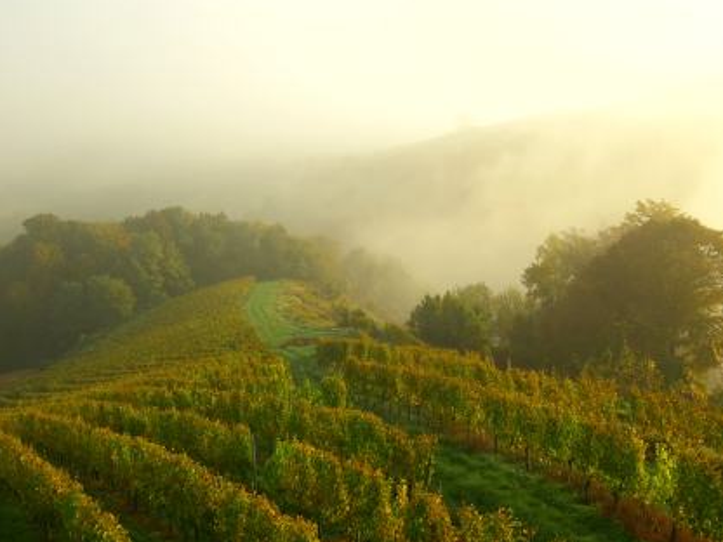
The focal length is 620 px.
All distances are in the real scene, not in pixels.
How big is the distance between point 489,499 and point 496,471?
10.2 feet

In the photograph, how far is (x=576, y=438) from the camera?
26.3m

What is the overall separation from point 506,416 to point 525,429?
57.1 inches

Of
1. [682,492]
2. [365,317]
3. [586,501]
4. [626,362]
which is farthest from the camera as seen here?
[365,317]

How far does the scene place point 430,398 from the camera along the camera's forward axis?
3588cm

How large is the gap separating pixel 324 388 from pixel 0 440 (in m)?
17.4

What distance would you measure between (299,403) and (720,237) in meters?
41.3

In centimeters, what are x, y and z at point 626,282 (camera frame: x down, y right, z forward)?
(110, 2443, 5560)

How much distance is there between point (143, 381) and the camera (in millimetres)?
49390

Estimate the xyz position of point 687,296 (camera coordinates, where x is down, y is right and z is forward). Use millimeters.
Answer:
(2271, 28701, 52837)

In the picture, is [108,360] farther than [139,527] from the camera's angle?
Yes

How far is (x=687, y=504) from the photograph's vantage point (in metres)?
21.7

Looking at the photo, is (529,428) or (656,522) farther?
(529,428)

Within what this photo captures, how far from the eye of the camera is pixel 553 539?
75.9 ft

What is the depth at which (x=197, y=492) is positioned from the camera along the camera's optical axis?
21.1m

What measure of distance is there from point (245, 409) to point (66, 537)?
13.6 meters

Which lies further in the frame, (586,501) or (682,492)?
(586,501)

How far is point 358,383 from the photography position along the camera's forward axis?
41.9 metres

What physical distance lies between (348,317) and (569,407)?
4783 centimetres

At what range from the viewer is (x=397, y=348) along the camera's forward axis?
50495 mm

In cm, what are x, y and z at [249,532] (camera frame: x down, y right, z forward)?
(773, -327, 1852)

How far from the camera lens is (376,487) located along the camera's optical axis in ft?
68.7

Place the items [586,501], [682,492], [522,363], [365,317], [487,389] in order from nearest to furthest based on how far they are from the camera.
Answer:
[682,492] < [586,501] < [487,389] < [522,363] < [365,317]
